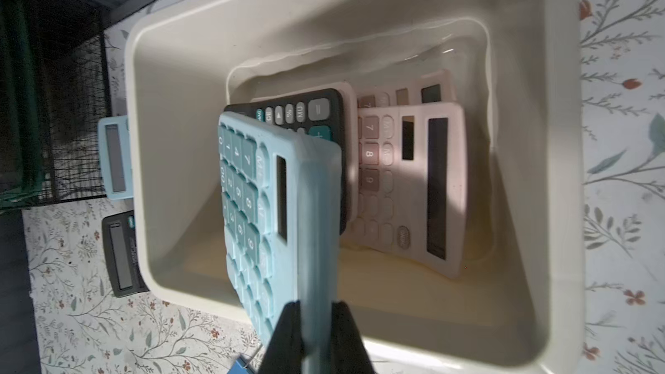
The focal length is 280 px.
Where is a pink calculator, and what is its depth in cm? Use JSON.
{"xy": [412, 139], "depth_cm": 21.9}
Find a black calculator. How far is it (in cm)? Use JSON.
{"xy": [309, 114], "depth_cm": 24.7}
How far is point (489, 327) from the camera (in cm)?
15.5
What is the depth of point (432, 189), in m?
0.209
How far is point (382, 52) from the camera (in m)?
0.258
